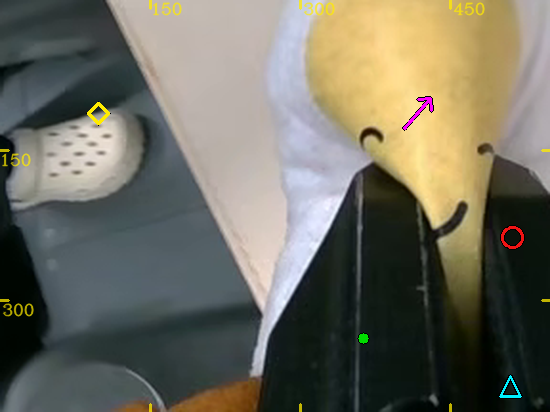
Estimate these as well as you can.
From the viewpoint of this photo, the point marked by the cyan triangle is 6 centimeters away.
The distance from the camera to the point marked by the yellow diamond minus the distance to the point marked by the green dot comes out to 89 centimeters.
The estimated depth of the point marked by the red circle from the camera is 7 centimeters.
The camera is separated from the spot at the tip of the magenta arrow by 8 centimeters.
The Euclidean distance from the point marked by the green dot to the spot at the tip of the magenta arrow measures 3 centimeters.
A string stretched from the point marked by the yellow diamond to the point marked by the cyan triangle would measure 93 centimeters.
